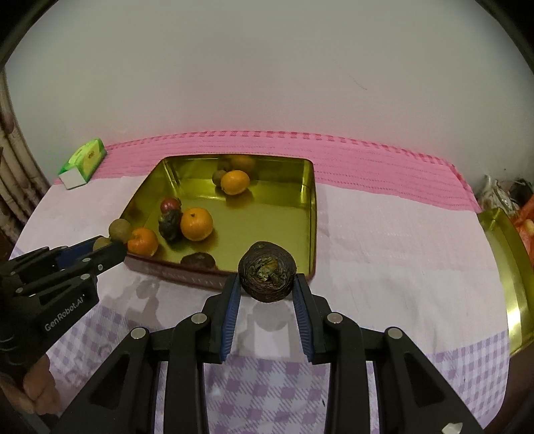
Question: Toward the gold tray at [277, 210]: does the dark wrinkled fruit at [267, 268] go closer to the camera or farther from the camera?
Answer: farther

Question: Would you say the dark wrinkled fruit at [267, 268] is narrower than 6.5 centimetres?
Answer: yes

